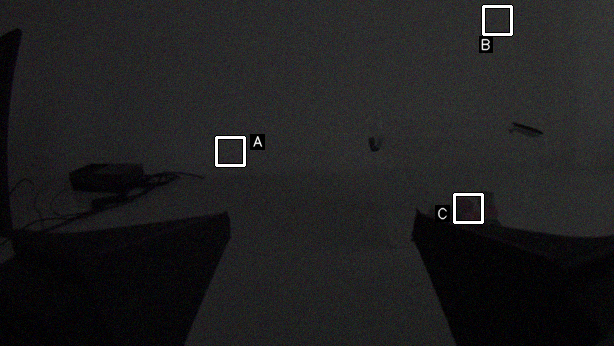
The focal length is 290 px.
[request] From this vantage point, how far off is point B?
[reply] Approx. 66.2 centimeters
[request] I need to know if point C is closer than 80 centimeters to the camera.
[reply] Yep
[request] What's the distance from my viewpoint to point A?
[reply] Approx. 81.5 centimeters
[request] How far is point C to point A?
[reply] Approx. 63.7 centimeters
